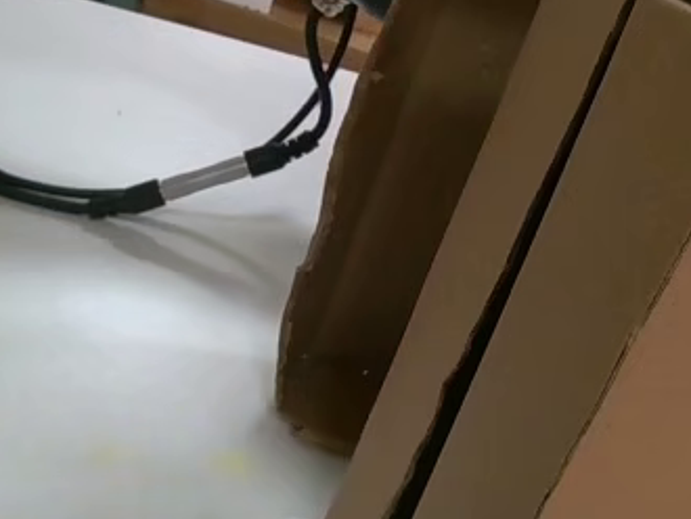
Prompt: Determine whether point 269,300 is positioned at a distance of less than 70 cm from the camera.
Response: yes

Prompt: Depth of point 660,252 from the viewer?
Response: It's 14.6 cm away.

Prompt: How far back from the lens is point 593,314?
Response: 16.3 cm or so.

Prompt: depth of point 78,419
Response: About 32.8 cm.

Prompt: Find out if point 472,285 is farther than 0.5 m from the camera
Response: no

